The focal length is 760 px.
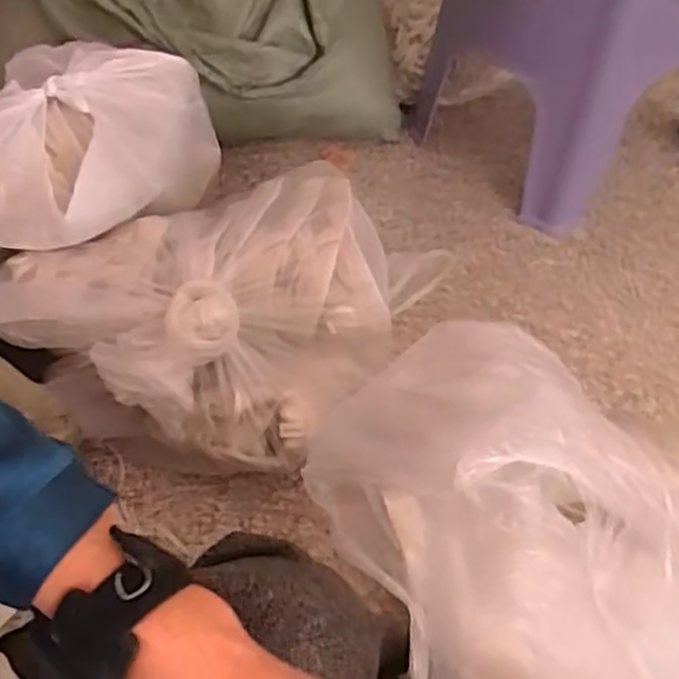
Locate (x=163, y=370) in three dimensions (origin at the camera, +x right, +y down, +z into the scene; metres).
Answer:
(-0.187, 0.034, 0.774)

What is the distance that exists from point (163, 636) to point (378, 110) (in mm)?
1181

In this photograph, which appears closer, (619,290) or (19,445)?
(19,445)

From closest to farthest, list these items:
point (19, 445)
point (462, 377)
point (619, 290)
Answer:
point (19, 445) < point (462, 377) < point (619, 290)

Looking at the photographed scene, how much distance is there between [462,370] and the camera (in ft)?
2.122

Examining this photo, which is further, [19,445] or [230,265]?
[230,265]

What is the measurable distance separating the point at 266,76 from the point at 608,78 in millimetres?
479

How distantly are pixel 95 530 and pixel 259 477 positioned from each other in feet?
2.119

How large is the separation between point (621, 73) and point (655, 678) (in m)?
0.828

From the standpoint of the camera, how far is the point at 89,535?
0.959 ft

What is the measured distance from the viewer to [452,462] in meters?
0.570

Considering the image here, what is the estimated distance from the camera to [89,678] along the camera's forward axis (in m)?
0.290

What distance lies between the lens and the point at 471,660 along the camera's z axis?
18.77 inches

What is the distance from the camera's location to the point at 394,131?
1356 millimetres

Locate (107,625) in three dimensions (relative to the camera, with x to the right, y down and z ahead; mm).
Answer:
(-90, 110, 278)

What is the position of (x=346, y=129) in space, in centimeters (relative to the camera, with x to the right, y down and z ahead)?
(0.4, -35.1, 129.6)

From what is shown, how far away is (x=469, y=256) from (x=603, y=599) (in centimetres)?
68.4

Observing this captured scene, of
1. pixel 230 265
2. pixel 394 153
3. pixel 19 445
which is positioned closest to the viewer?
pixel 19 445

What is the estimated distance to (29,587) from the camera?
0.937 feet

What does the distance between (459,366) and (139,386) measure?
33.8 cm

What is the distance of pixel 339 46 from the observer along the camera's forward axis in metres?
1.163

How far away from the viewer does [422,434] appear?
2.019 feet
